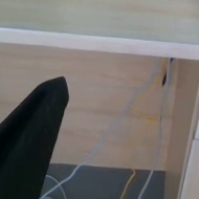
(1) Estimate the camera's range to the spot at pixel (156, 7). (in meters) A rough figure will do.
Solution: Roughly 0.39 meters.
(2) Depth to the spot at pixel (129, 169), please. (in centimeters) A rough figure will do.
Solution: Somewhere near 127 centimeters.
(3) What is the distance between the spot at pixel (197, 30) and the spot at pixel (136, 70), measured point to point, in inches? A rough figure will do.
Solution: Looks like 23 inches.
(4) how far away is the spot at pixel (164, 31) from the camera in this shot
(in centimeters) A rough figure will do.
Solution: The camera is 35 centimeters from the spot at pixel (164, 31).
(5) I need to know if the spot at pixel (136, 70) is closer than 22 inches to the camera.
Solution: no
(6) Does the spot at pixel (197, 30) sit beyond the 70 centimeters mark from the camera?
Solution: no
